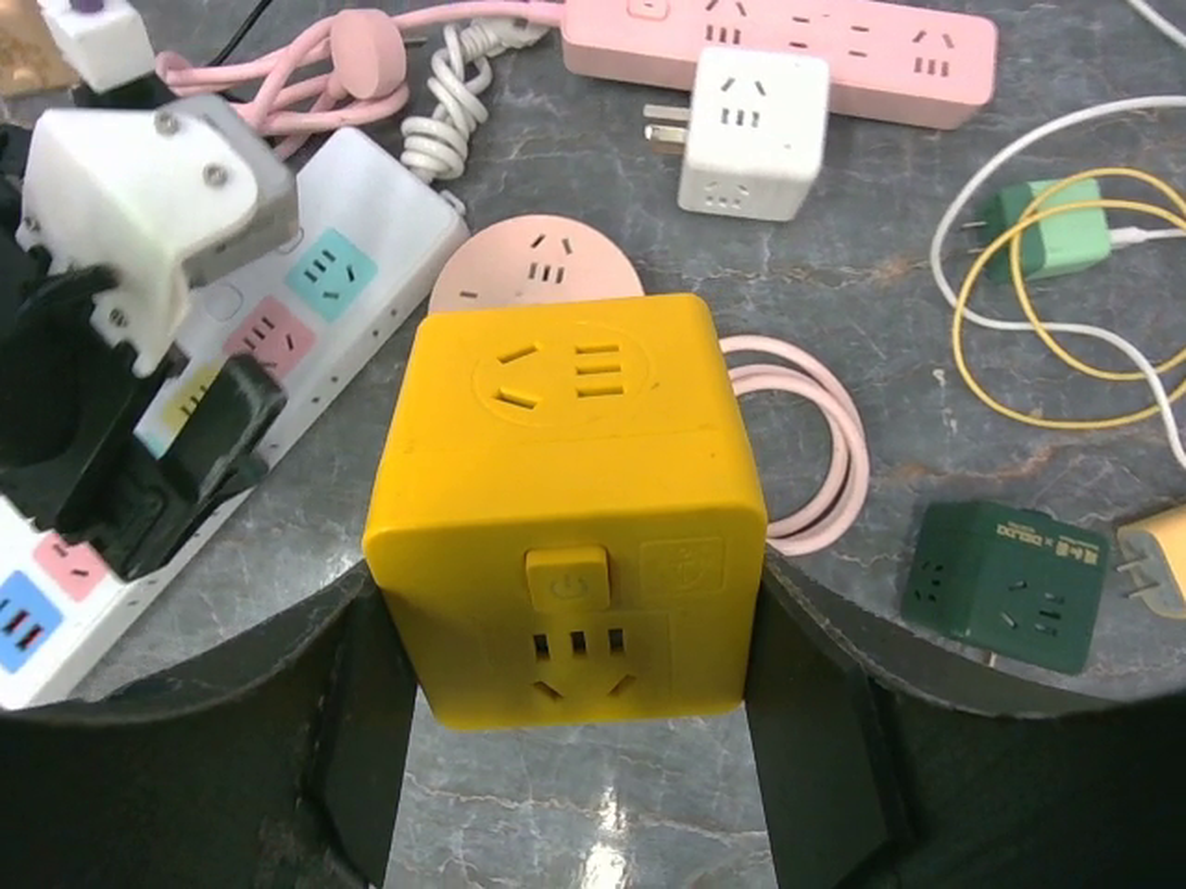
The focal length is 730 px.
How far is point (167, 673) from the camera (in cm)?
8.2
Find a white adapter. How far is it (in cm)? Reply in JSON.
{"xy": [751, 134], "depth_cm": 30.6}
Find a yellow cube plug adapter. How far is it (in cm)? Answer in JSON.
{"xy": [1151, 541], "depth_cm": 31.4}
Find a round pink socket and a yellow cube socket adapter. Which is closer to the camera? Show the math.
Round pink socket: at (525, 260), depth ≈ 33.1 cm
Yellow cube socket adapter: at (566, 536), depth ≈ 10.4 cm
Depths: 10.4 < 33.1
Closer: yellow cube socket adapter
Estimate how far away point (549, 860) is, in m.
0.330
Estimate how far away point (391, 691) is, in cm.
11.7
